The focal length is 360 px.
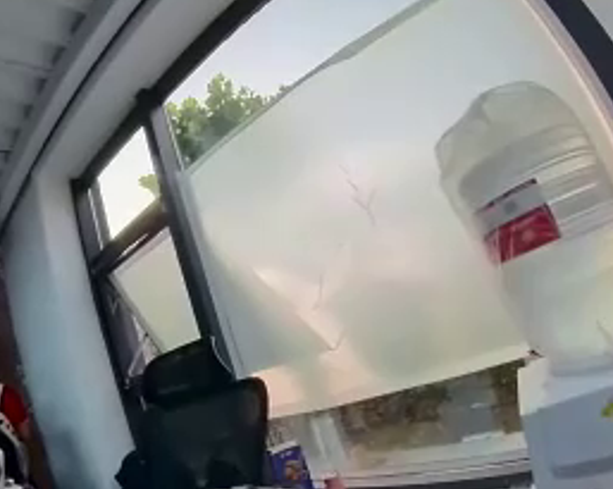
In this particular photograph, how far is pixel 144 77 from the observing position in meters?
1.762

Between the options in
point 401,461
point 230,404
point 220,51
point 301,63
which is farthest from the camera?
point 220,51

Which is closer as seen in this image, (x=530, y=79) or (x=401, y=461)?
(x=530, y=79)

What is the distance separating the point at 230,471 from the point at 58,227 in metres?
1.967

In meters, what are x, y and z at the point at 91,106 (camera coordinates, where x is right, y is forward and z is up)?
(-1.137, 1.762, 0.807)

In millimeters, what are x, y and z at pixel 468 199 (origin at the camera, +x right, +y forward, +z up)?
(281, 625, 84)

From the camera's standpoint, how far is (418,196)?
3.943 ft

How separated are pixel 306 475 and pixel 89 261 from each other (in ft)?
6.173

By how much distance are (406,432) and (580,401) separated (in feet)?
3.143

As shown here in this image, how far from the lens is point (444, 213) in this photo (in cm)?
115.8

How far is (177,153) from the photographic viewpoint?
5.860 ft

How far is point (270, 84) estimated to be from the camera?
1515 mm

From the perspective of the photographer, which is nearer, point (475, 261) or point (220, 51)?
point (475, 261)

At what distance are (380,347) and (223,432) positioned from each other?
0.620m

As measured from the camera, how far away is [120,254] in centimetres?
196.1

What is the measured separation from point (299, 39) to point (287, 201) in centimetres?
67.7

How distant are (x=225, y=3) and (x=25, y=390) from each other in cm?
305.5

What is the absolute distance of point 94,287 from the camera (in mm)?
2069

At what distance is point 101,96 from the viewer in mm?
1731

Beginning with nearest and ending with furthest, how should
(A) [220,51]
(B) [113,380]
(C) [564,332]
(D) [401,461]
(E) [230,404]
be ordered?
(C) [564,332], (E) [230,404], (D) [401,461], (A) [220,51], (B) [113,380]

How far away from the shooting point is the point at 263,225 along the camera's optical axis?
1.513 metres

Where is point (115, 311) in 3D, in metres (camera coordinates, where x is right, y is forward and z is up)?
(-1.204, 2.049, -0.394)

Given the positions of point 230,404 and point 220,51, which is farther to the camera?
point 220,51
